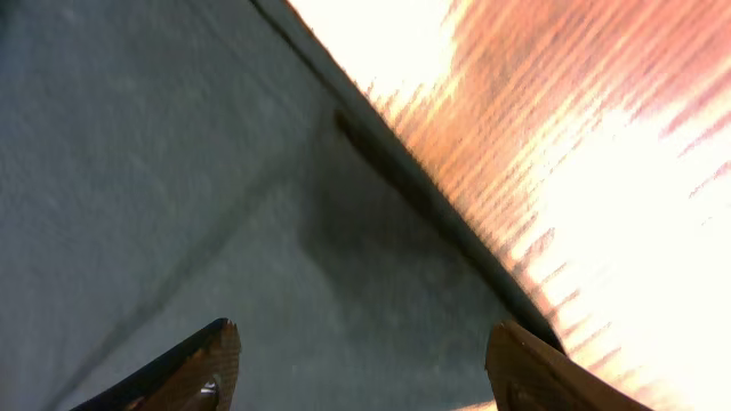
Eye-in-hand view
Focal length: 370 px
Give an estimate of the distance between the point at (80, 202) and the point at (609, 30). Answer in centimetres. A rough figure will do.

21 cm

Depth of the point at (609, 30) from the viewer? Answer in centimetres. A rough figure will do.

10 cm

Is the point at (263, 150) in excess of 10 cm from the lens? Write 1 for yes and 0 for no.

1

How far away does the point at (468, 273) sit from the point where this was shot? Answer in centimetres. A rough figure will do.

14 cm

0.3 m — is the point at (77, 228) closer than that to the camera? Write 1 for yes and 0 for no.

1

